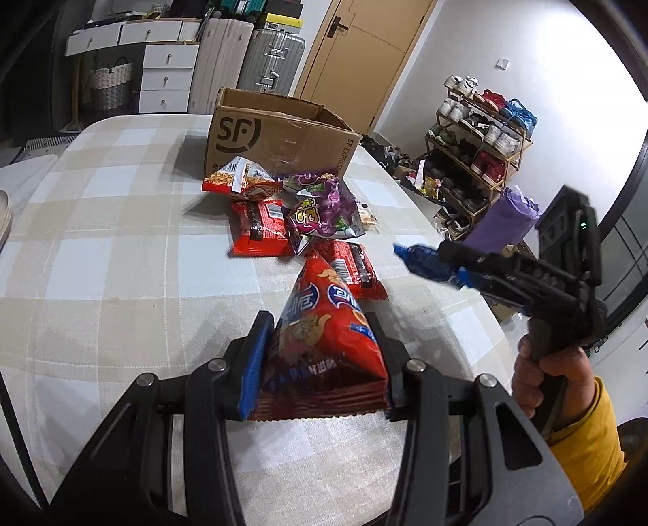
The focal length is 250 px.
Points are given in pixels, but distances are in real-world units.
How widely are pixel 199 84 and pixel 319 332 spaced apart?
2359 millimetres

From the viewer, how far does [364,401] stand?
0.069 metres

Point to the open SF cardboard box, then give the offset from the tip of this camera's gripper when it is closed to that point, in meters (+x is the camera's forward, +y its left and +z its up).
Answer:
(280,142), offset (0.214, 0.058, 0.200)

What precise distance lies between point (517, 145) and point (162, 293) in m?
2.196

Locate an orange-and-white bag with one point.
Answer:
[239,180]

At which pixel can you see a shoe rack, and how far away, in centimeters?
(482, 138), 153.4 centimeters

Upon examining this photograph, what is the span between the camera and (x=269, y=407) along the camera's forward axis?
3.09 inches

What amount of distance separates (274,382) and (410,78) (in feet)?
11.709

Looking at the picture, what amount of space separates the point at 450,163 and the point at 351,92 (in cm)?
158.8

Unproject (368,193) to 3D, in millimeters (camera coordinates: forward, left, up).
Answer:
(566, -118, 138)

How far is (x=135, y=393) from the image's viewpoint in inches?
2.13

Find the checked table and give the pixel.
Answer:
(101,243)

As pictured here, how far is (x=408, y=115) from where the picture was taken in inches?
102.87

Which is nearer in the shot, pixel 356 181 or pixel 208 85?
pixel 356 181

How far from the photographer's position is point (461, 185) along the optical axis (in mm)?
1877

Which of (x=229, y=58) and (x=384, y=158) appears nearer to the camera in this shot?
(x=229, y=58)

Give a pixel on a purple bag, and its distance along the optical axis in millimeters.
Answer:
[502,223], 1416 millimeters

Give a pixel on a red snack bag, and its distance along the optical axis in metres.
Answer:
[324, 336], 0.082 metres

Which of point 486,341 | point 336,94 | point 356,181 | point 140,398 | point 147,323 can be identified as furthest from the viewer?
point 336,94

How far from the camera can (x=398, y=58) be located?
2.360 metres

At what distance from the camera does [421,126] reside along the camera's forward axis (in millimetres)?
2445

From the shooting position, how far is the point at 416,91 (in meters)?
2.445

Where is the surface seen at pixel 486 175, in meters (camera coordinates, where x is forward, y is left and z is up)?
(1.576, -1.336, 0.607)
